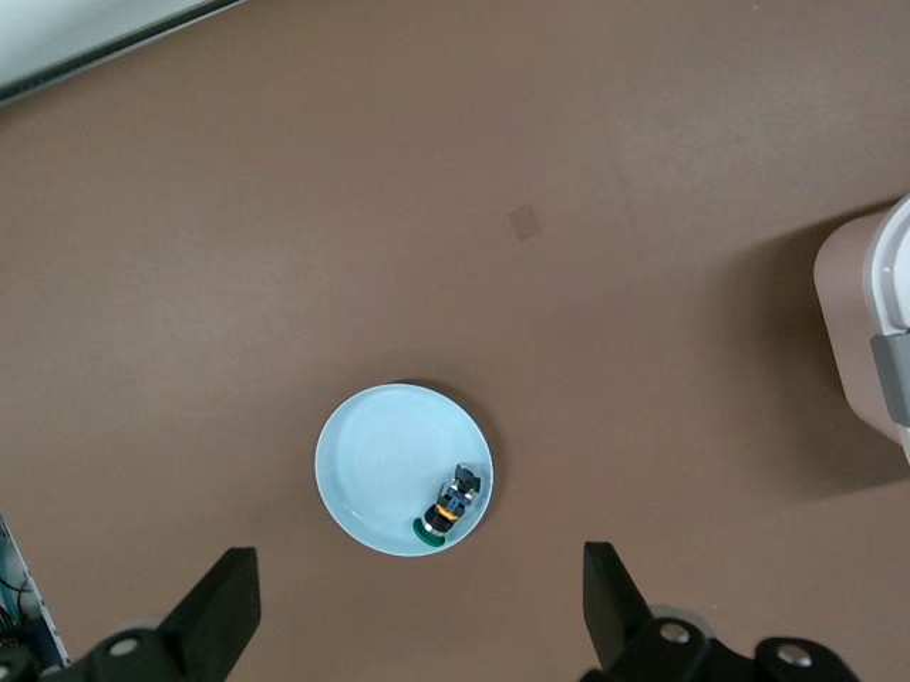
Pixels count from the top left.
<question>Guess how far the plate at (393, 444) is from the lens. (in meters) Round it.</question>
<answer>0.57 meters</answer>
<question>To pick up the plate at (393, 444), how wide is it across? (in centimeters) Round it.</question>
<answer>18 centimeters</answer>
